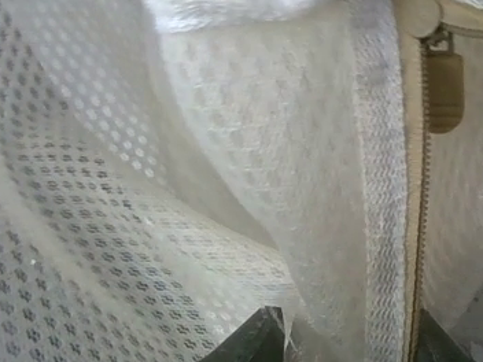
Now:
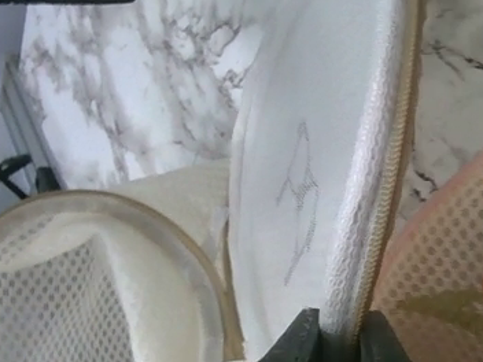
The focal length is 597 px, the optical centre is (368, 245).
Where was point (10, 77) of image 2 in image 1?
out of view
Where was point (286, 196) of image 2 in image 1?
out of view
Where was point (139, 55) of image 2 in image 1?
out of view
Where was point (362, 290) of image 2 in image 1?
moved
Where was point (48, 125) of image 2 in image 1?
out of view
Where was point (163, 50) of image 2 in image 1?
out of view
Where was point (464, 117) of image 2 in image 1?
out of view
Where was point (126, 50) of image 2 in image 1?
out of view
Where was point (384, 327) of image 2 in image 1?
on the gripper
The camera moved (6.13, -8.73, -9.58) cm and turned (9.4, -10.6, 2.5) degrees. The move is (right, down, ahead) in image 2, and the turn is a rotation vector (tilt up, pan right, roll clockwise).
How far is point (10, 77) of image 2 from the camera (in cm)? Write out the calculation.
Same point in image 1: out of view, so can't triangulate
Estimated depth ~ 64.3 cm
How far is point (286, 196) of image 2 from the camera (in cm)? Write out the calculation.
Same point in image 1: out of view, so can't triangulate
Estimated depth ~ 19.9 cm
